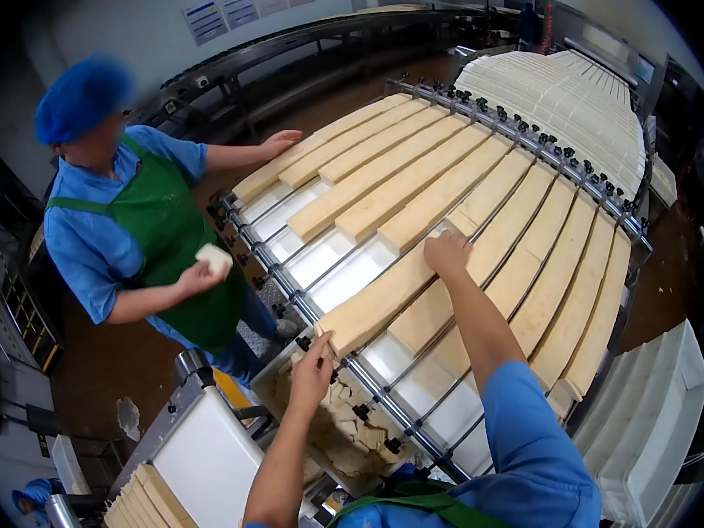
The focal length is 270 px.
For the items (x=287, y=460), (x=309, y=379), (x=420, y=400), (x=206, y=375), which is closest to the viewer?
(x=287, y=460)

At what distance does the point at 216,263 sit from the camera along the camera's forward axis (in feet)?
1.976

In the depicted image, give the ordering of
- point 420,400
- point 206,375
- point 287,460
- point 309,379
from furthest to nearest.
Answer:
point 206,375 → point 420,400 → point 309,379 → point 287,460

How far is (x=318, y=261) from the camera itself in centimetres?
66.6

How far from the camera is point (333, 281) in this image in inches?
24.88

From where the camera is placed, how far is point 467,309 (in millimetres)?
409

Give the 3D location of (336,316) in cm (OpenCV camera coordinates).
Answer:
(-3.0, 9.7, 49.8)

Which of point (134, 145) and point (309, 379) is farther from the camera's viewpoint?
point (134, 145)

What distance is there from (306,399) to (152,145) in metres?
0.757

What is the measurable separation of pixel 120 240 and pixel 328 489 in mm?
1132

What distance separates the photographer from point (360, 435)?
0.820m

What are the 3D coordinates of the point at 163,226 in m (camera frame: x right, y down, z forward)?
(-0.466, -0.099, 0.549)

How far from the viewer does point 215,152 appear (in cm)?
73.8

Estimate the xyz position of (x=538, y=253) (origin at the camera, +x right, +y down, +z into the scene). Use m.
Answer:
(0.447, -0.029, 0.534)

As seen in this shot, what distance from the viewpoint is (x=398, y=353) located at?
0.541m

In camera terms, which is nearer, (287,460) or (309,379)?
(287,460)

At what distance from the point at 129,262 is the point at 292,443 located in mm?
529

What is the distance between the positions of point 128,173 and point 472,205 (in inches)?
34.41

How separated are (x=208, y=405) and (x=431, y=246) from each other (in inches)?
26.27

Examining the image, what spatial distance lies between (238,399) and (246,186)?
3.924 feet

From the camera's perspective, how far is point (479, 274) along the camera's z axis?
0.533 m

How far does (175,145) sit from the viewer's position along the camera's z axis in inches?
24.78
